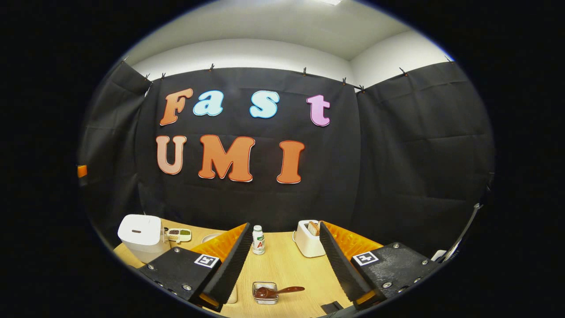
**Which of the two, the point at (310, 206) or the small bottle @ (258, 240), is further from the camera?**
point at (310, 206)

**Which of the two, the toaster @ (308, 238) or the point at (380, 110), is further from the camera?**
point at (380, 110)

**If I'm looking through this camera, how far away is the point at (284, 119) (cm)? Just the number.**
90.1

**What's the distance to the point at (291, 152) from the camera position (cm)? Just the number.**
91.0

